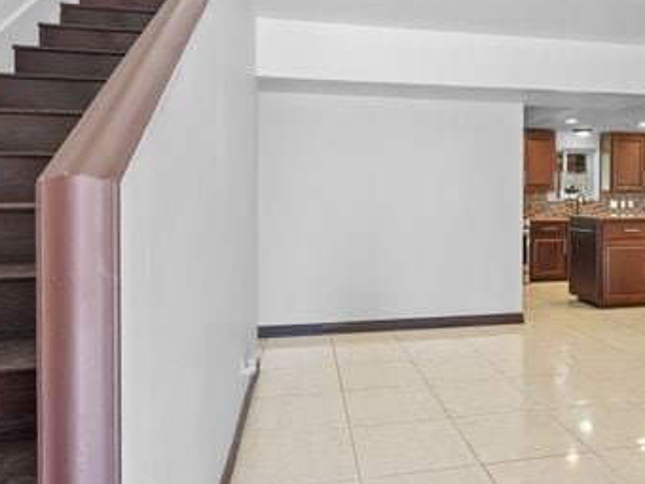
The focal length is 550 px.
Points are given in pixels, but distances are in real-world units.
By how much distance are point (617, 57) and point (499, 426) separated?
2.96 metres

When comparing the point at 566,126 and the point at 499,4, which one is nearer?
the point at 499,4

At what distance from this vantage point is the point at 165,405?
1.37m

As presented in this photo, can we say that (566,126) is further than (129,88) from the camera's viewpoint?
Yes

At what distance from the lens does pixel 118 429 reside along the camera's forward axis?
93 centimetres

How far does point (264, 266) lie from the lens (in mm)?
4929

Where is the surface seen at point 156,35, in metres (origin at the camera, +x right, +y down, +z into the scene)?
(-0.40, -0.51, 1.41)

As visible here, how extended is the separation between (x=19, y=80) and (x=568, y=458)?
3.01m

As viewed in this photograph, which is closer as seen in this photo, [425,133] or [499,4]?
[499,4]

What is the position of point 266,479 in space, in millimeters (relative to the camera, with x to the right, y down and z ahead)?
(-216, 1027, 2588)

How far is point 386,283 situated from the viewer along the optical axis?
500 centimetres

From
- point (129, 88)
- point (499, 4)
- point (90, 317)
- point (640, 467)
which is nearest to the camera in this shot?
point (90, 317)

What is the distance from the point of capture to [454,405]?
3.27m

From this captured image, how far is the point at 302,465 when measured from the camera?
268 cm

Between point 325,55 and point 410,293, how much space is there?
229cm

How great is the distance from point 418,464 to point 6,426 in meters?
1.73

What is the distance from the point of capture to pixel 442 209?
5.00 m

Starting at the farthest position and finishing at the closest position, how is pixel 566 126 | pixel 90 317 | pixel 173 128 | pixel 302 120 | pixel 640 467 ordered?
1. pixel 566 126
2. pixel 302 120
3. pixel 640 467
4. pixel 173 128
5. pixel 90 317

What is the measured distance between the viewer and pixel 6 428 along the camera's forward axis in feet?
4.88

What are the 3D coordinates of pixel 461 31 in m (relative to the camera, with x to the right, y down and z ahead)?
(1.02, -1.55, 3.81)

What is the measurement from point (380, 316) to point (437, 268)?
2.22 ft

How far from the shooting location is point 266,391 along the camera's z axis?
3650 millimetres

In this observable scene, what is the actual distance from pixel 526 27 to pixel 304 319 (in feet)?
9.94
